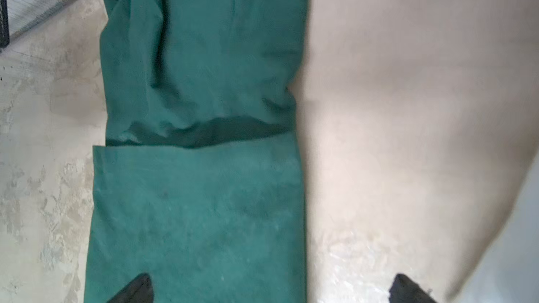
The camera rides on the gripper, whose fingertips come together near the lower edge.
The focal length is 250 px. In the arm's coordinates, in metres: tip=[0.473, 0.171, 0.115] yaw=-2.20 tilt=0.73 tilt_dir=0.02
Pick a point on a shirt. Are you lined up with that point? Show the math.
Shirt: at (199, 202)
Spot straight below the gripper: (331, 238)
Error right in the picture ≈ -0.106 m
Error up in the picture ≈ 0.022 m
Picture right, in the arm's axes = (cos(yaw), sin(yaw)) = (cos(-2.20), sin(-2.20)) = (-0.589, -0.808)
Picture up, in the arm's axes = (-sin(yaw), cos(yaw)) = (0.808, -0.589)
Move = error right * picture right + error up * picture up = -0.106 * (-0.589, -0.808) + 0.022 * (0.808, -0.589) = (0.080, 0.073) m
New position = tip + move = (0.473, 0.171) + (0.080, 0.073) = (0.553, 0.244) m
Length of the move = sqrt(0.080^2 + 0.073^2) = 0.108 m
Lined up (within 0.02 m)? 0.108 >= 0.02, so no
